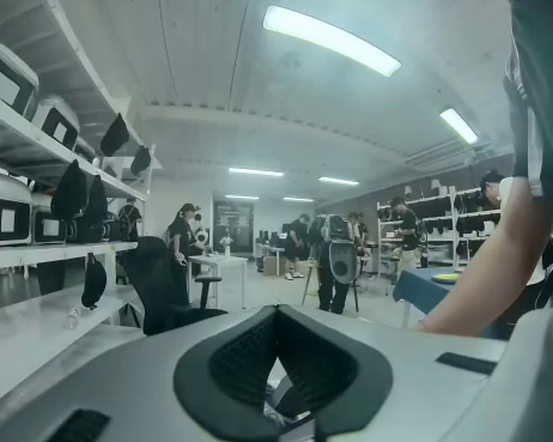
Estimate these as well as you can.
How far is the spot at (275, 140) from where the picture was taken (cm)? 315.9 cm
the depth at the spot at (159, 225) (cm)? 435.3 cm
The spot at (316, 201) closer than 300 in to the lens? yes
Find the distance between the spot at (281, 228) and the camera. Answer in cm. 538.2 cm
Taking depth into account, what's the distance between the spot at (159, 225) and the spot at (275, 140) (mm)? 3713 mm
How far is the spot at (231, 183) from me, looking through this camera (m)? 4.975 m
